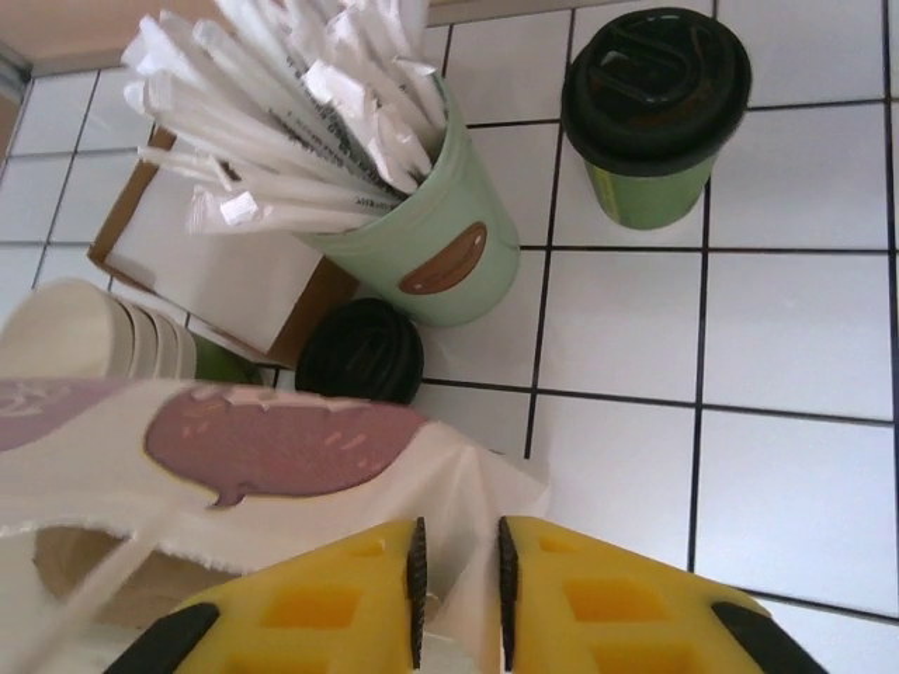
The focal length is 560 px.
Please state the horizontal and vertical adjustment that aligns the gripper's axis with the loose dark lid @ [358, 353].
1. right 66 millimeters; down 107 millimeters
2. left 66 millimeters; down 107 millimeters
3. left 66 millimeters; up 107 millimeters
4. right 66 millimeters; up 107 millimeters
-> 2
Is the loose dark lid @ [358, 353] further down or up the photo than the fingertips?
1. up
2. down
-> 1
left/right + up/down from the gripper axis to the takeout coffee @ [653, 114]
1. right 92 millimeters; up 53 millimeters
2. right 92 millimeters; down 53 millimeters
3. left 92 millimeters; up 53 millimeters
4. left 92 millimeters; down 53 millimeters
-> 1
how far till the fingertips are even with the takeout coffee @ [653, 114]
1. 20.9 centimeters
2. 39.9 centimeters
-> 1
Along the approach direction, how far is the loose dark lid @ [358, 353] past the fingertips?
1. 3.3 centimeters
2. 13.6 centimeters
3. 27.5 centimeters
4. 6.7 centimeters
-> 3
